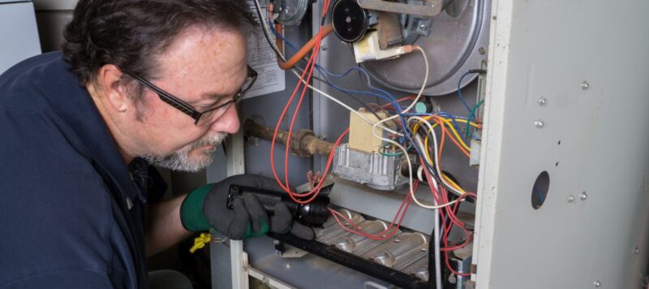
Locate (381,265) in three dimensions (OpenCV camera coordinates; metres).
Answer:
(0.10, 0.22, 1.04)

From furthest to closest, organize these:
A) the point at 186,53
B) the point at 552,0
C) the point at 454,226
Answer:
the point at 454,226, the point at 186,53, the point at 552,0

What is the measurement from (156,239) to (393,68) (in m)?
0.71

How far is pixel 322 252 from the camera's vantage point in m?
1.11

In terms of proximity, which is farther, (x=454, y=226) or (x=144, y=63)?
(x=454, y=226)

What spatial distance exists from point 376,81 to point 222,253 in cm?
60

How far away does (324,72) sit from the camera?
1.30 metres

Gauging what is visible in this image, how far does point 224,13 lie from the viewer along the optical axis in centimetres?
95

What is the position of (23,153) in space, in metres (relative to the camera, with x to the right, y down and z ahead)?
(-0.44, 0.01, 0.84)

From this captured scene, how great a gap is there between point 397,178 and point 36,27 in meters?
0.85

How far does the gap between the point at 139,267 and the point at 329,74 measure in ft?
1.85

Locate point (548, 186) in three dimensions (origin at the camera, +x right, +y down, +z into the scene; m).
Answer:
(0.34, 0.06, 0.86)

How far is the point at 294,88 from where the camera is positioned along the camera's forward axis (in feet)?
4.49

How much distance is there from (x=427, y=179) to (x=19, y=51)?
0.91 m

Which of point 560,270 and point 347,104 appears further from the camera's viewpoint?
point 347,104

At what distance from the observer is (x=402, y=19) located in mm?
1019

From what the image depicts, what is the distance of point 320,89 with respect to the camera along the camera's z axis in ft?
4.42

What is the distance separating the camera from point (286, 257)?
4.48ft

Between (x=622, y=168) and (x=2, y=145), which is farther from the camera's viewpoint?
(x=622, y=168)

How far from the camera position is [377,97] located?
47.7 inches

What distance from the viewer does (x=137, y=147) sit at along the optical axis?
1.06 metres

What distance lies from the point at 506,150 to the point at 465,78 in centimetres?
30

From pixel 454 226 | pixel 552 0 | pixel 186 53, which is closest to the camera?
pixel 552 0
